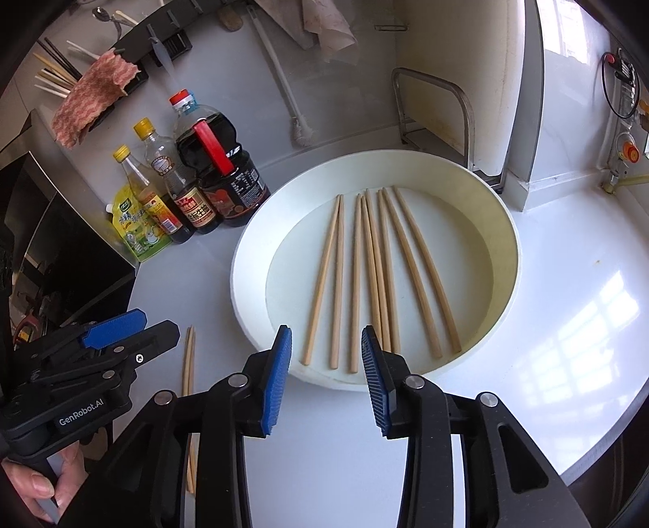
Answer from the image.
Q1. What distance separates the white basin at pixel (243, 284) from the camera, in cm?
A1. about 25.3 centimetres

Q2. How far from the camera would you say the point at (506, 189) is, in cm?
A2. about 29.0 centimetres

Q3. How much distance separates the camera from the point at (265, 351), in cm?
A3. about 9.7 centimetres

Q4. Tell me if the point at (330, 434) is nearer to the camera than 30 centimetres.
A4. yes

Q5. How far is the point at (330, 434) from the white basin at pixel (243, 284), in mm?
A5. about 176 millimetres

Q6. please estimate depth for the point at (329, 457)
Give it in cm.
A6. about 19.3 centimetres

